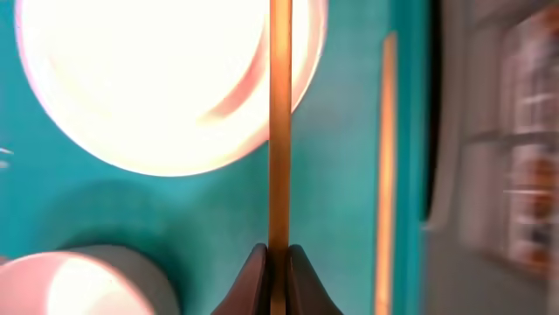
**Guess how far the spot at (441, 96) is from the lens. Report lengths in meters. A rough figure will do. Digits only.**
0.17

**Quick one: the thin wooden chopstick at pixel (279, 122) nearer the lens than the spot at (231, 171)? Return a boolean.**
true

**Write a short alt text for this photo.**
Gripper holding a wooden stick over a teal surface

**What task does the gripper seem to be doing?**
Picking up or placing a thin wooden stick

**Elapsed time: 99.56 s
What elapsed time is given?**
99.56 s

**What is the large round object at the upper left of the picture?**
A white plate

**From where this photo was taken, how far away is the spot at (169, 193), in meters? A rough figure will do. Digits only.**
0.19

